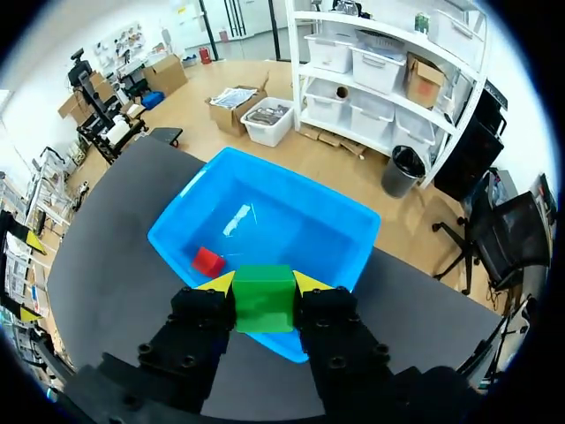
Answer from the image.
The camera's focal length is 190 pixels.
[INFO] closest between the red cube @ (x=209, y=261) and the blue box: The red cube.
